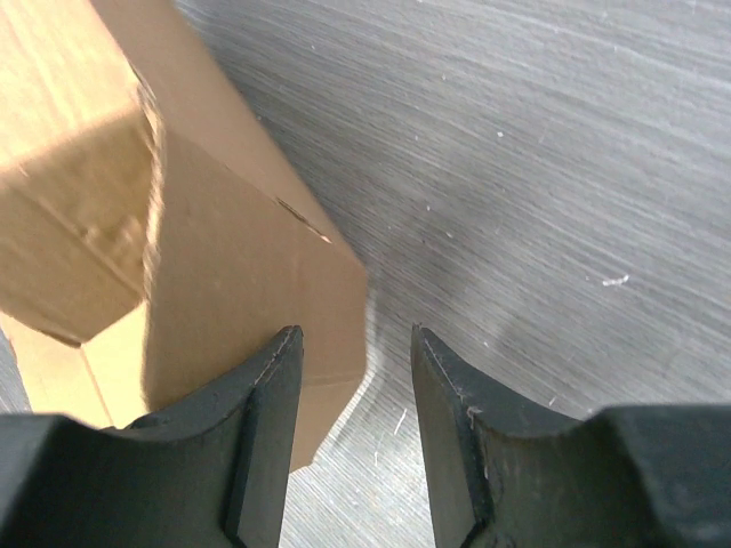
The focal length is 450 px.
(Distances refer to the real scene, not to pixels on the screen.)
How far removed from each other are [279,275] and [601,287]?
164 millimetres

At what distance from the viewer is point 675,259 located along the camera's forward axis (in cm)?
21.2

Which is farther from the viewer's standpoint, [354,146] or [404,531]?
[354,146]

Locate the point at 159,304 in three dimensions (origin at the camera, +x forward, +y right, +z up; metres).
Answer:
(0.104, -0.047, -0.006)

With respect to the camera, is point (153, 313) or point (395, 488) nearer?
point (153, 313)

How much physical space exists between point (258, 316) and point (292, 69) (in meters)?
0.245

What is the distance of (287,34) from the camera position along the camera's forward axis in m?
0.330

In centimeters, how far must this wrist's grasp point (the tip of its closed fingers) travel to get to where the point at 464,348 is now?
11.6

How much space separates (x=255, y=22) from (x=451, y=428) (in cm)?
36.2

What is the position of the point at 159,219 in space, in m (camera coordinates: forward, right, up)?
(0.105, -0.047, 0.014)

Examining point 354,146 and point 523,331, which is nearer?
point 523,331

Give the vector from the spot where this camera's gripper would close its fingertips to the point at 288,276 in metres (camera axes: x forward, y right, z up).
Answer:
(0.013, -0.024, 0.019)

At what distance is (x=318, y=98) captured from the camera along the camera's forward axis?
31.0cm

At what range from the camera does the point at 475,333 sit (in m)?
0.246

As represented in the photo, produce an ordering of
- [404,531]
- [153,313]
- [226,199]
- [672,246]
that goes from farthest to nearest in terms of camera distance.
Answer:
[404,531] → [672,246] → [226,199] → [153,313]

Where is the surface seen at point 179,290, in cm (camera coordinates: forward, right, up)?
(11.0, -4.4, -0.3)

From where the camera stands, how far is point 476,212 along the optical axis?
0.254m

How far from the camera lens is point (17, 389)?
404 mm

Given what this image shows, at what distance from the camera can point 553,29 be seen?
0.823 feet

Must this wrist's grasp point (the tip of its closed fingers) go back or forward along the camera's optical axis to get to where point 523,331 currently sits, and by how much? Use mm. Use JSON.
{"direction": "forward", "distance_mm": 86}

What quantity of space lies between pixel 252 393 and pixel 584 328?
19.1 cm

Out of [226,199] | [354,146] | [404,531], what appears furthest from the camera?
[354,146]

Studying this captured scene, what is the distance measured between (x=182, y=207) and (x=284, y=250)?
0.052 metres

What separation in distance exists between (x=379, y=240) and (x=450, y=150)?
0.068 metres

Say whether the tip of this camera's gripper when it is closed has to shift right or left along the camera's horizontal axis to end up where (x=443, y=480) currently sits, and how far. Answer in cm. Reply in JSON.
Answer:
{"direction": "right", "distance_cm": 1.9}

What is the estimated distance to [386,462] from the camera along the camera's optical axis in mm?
256

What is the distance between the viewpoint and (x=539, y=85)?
250 mm
